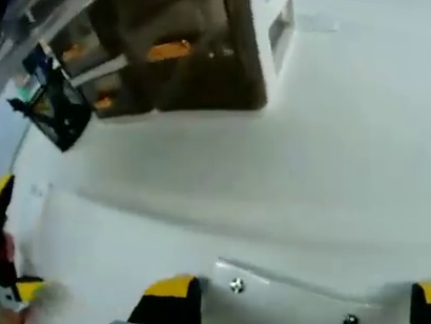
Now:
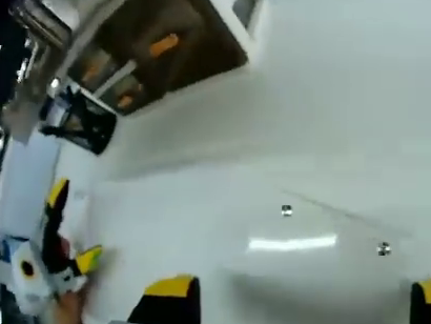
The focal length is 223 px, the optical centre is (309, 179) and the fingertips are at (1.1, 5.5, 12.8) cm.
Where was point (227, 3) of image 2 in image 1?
[267, 19]
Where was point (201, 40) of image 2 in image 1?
[215, 59]
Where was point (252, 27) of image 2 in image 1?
[279, 59]
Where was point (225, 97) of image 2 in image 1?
[230, 139]
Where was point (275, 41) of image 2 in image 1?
[301, 83]
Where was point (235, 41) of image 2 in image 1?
[260, 70]
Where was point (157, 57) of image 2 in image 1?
[153, 62]
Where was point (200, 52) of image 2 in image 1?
[208, 72]
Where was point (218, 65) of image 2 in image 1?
[228, 96]
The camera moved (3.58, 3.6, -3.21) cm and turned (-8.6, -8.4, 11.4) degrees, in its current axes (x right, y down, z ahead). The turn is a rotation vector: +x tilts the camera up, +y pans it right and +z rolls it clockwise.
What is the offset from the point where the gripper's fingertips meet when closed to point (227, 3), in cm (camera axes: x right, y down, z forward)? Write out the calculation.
In image 1: (267, 19)
Lens distortion: too large to triangulate
Depth ≈ 13.6 cm
Right of the camera ≈ -7.0 cm
Down from the camera ≈ -14.9 cm
From the fingertips = (right, down, depth) - fingertips = (-7.0, -14.9, 13.6) - (1.1, 5.5, 12.8) = (-8.1, -20.4, 0.8) cm
If I closed now, would that point be between the fingertips? no
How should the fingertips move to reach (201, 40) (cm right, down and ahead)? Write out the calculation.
In image 1: (215, 59)
Lens distortion: too large to triangulate
Depth ≈ 15.1 cm
Right of the camera ≈ -9.5 cm
Down from the camera ≈ -12.2 cm
From the fingertips = (right, down, depth) - fingertips = (-9.5, -12.2, 15.1) - (1.1, 5.5, 12.8) = (-10.6, -17.7, 2.3) cm
If I closed now, would that point be between the fingertips? no
